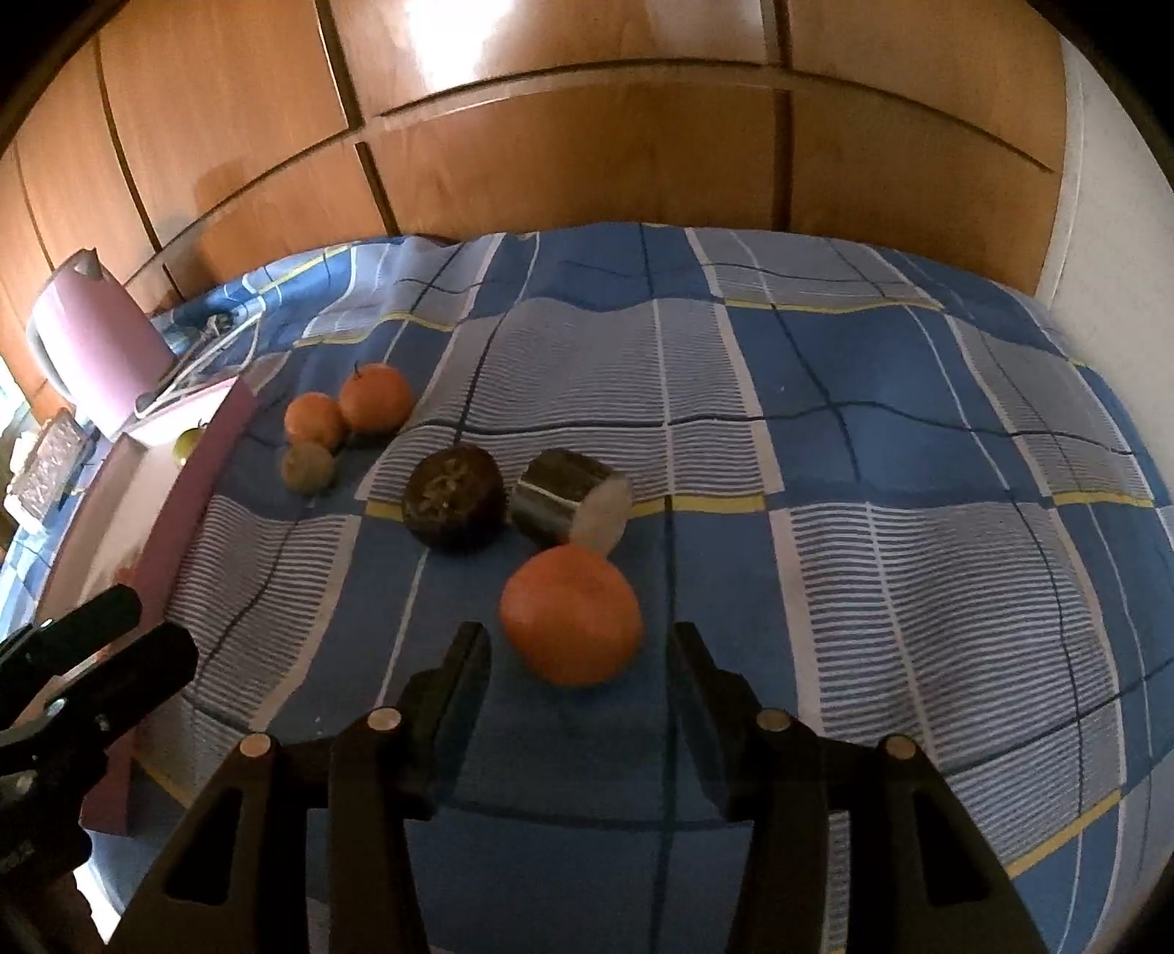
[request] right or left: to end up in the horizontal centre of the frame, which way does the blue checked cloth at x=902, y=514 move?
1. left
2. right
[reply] 1
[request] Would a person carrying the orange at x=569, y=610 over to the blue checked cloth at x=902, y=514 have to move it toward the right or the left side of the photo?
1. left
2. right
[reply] 2
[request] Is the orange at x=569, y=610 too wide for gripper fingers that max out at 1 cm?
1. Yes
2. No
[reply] 1
